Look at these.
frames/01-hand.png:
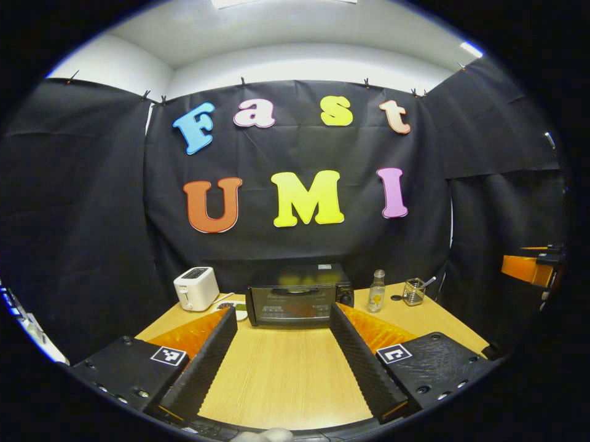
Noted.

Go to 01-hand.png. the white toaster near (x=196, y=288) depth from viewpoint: 0.613 metres
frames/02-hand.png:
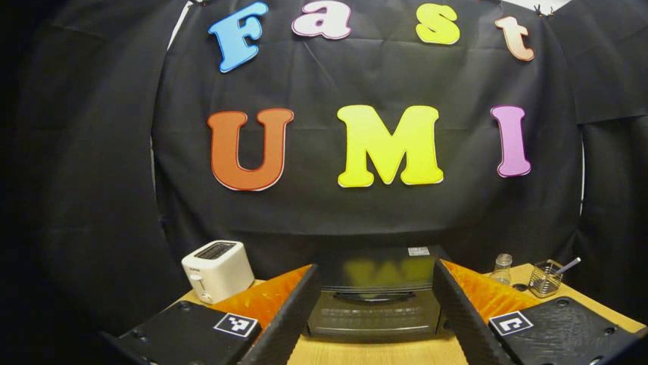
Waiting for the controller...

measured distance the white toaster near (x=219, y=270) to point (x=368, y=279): 0.362 metres
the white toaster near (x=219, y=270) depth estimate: 0.515 metres
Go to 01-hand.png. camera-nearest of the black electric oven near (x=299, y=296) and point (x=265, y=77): The black electric oven near (x=299, y=296)
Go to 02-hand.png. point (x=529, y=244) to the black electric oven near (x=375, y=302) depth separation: 0.298 metres
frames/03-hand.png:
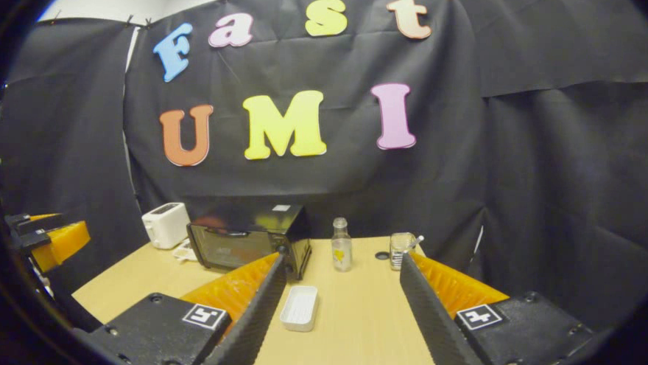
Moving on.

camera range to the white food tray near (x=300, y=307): 0.480 metres
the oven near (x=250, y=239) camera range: 0.594 metres
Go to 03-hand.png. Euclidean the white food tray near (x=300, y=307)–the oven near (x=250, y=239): 0.238 metres
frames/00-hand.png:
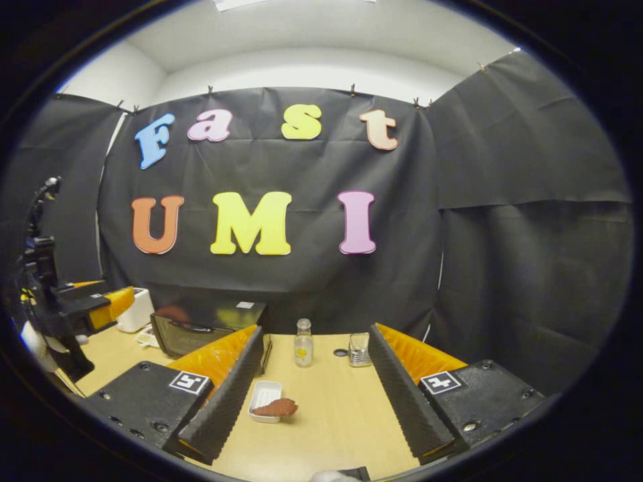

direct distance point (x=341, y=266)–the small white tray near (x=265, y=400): 0.651 metres
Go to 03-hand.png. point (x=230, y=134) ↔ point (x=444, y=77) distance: 0.950 metres
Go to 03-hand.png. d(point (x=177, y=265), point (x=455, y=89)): 1.329 metres
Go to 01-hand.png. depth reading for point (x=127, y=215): 0.653 metres
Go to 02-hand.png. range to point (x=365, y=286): 0.360 metres
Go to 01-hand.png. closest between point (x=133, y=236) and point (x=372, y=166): Point (x=133, y=236)
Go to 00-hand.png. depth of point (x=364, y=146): 0.894 metres
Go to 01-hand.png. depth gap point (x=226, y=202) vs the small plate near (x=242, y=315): 0.277 metres
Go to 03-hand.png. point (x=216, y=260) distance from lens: 0.644 metres
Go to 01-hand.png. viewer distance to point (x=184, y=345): 0.074 metres
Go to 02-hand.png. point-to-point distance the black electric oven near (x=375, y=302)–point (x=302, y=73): 0.759 metres
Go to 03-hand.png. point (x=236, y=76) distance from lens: 0.885 metres
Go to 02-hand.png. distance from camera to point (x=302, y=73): 0.732 metres
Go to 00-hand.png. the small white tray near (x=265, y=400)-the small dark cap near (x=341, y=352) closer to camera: The small white tray
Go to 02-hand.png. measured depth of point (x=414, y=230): 0.691 metres
